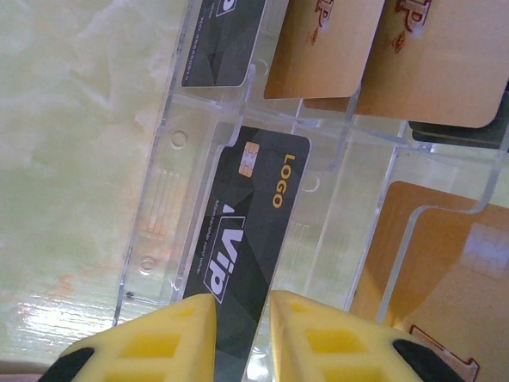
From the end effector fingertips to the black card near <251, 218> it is 3 cm.
